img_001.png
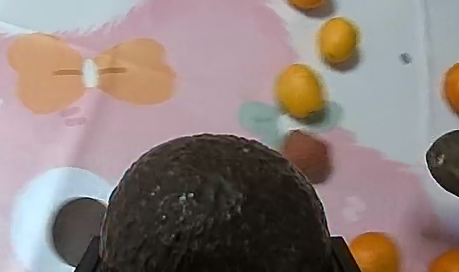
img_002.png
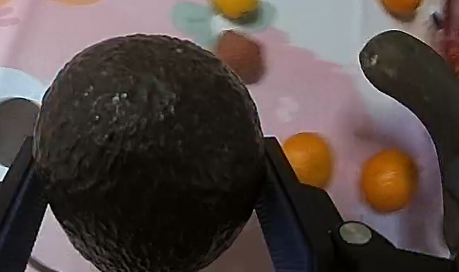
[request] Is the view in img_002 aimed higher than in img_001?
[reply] No.
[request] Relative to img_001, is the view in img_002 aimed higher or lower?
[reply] Lower.
